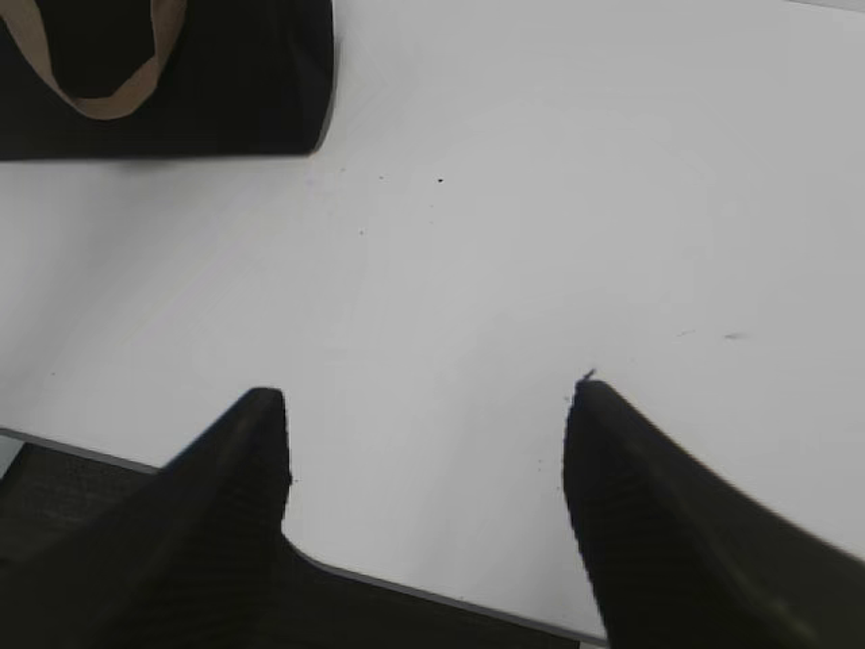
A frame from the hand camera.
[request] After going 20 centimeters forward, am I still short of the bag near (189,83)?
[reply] Yes
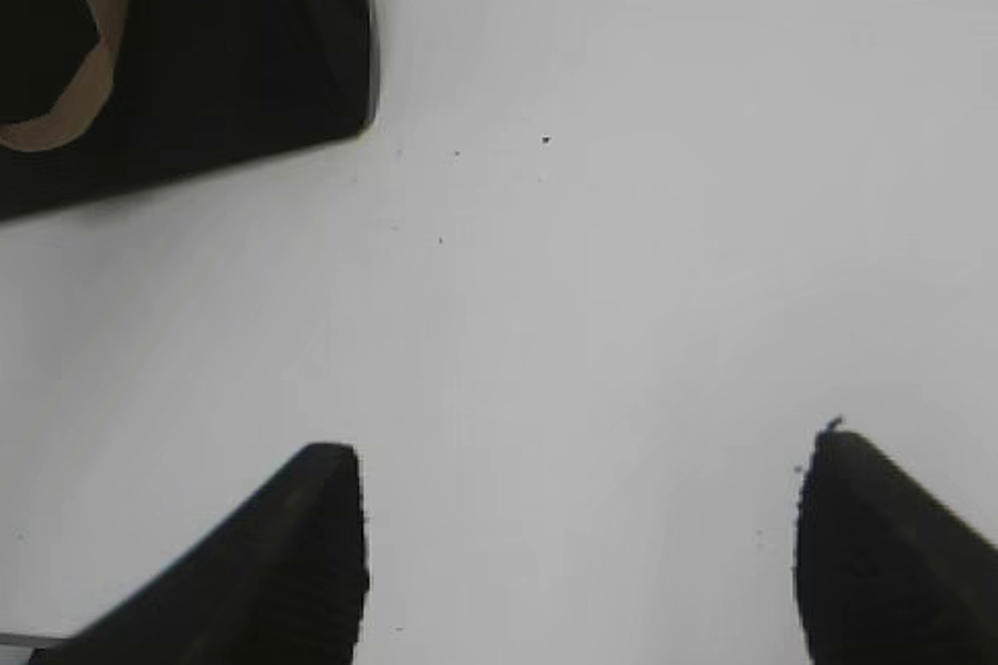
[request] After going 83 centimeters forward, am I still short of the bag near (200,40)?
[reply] No
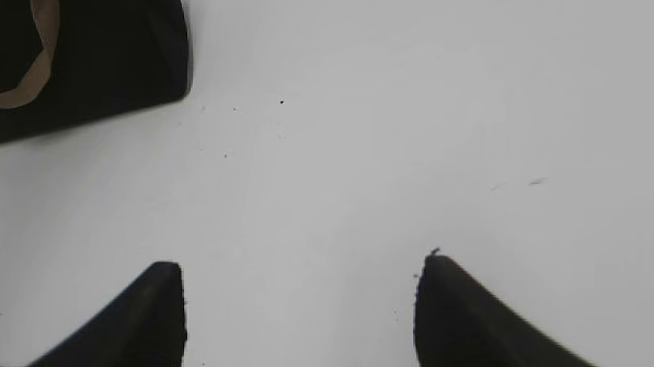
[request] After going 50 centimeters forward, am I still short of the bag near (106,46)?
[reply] No
